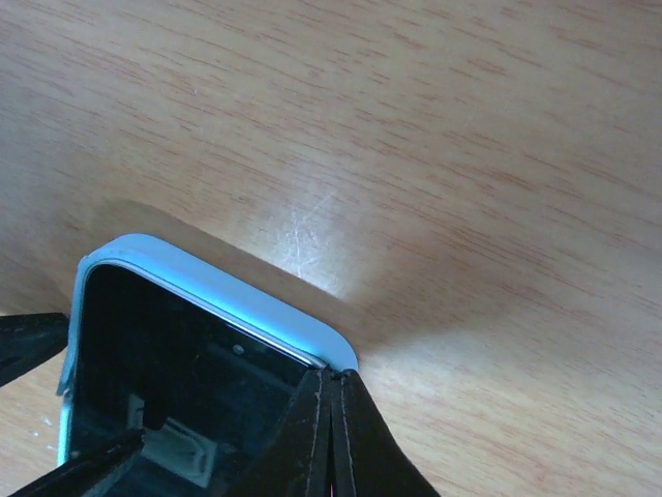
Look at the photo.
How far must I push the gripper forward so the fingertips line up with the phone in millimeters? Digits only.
9
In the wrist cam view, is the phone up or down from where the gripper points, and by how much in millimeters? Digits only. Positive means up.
2
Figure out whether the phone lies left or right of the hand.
left
